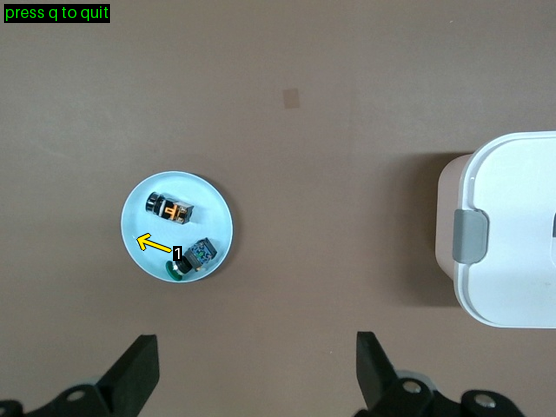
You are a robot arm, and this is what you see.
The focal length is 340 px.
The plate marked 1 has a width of 188 mm.
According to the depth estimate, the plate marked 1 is 569 mm from the camera.
